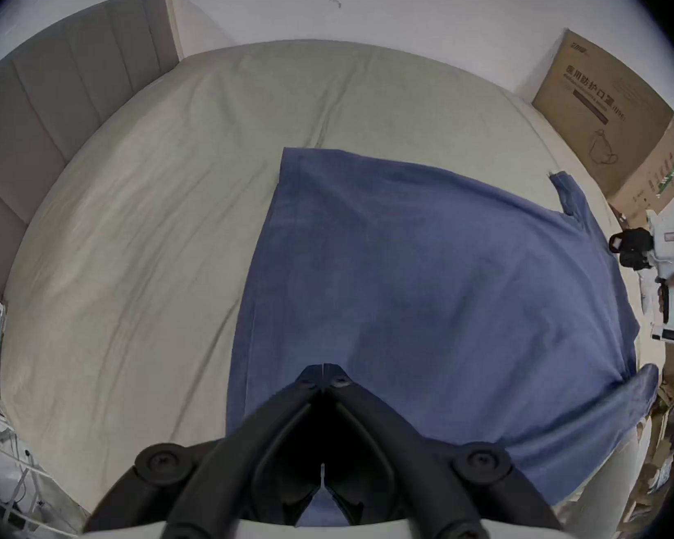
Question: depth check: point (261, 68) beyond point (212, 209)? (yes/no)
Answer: Yes

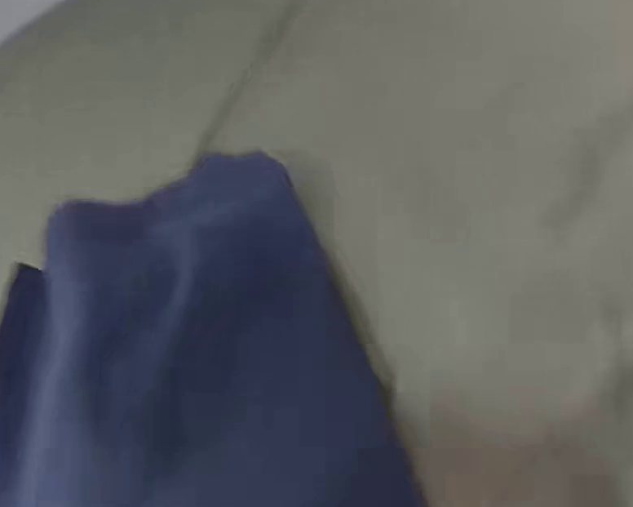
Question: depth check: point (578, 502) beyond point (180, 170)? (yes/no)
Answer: No

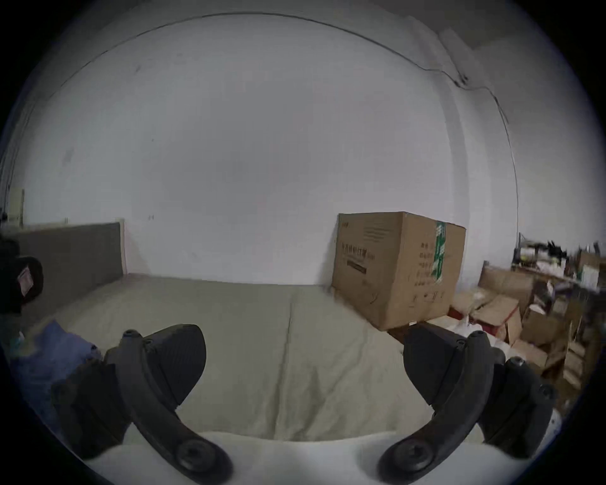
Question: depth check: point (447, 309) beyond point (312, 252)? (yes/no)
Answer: No

